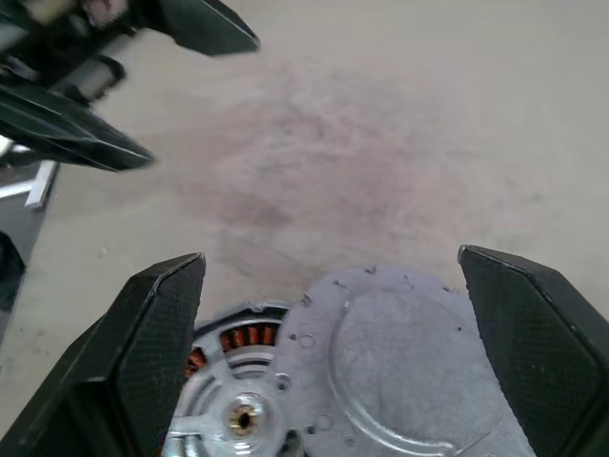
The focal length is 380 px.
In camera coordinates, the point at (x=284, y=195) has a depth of 21.4 centimeters.
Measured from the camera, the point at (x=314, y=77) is 29.9 centimeters away.
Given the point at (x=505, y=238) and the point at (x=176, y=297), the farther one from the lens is the point at (x=505, y=238).
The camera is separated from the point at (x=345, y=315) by 14.0 centimeters.
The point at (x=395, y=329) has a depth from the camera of 13.4 centimeters.
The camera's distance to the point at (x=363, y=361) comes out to 12.8 centimeters.
